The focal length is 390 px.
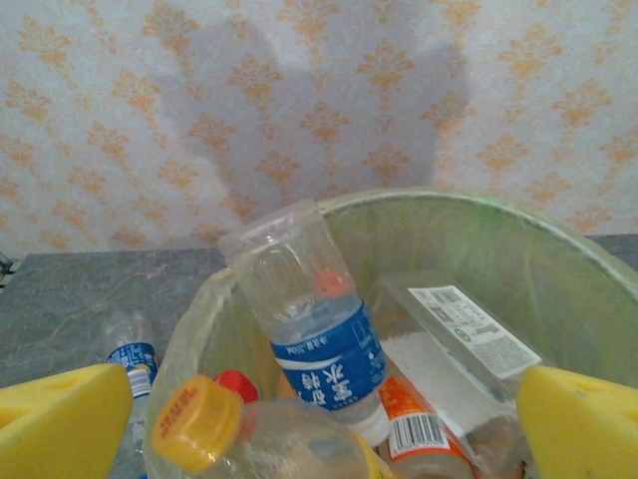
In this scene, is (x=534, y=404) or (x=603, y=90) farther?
(x=603, y=90)

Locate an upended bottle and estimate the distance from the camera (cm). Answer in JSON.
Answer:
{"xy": [321, 344], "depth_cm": 21.7}

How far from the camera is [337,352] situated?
218mm

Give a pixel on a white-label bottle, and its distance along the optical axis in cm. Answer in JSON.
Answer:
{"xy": [459, 334], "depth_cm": 25.9}

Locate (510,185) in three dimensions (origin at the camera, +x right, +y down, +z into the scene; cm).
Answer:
(24.9, -6.8, 51.5)

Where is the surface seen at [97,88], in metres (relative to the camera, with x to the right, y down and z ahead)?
(-0.262, -0.171, 0.447)

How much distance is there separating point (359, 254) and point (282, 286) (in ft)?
0.355

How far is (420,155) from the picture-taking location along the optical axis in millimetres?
490

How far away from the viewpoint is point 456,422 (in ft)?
0.779

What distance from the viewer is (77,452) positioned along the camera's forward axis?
75 millimetres

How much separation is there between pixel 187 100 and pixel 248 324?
1.023 feet

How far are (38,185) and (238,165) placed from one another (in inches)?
12.46

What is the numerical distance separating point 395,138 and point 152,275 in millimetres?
442

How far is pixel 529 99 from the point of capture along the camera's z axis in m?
0.423

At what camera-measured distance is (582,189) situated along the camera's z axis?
51.2cm

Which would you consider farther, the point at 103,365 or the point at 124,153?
the point at 124,153

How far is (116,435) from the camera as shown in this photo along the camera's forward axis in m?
0.088

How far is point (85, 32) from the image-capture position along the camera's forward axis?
1.313 ft

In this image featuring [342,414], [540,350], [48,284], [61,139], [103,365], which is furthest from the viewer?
[48,284]

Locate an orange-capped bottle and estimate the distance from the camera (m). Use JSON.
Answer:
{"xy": [199, 424], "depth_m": 0.139}
